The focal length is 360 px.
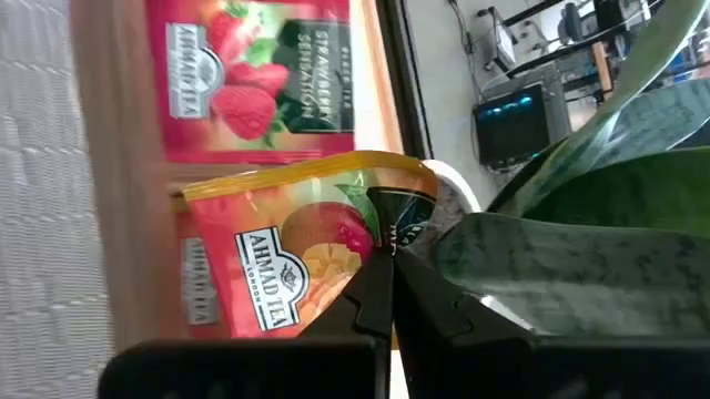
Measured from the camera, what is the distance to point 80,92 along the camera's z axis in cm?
13.5

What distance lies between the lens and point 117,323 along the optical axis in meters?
0.128

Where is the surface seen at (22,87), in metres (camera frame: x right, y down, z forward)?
(-0.118, -0.039, 0.123)

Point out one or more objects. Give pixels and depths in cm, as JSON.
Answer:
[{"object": "orange tea packet", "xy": [287, 266], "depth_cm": 10.6}, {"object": "red strawberry packet", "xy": [254, 75], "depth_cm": 13.0}]

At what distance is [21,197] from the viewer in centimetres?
11.8

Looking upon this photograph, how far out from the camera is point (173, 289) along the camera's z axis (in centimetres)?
11.1

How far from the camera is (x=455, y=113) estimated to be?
249.2cm

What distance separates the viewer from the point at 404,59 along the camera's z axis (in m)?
0.298

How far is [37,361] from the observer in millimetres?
114

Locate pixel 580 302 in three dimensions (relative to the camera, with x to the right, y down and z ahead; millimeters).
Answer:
(67, 32, 110)

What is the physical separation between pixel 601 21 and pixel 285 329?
124.77 inches

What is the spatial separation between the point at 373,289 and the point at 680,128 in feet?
0.497

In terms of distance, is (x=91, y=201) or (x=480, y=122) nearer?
(x=91, y=201)

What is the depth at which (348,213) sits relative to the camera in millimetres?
105

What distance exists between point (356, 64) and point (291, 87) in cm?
15.7

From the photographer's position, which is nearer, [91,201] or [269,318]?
[269,318]

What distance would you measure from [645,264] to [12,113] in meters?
0.199

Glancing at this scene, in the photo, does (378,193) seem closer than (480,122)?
Yes
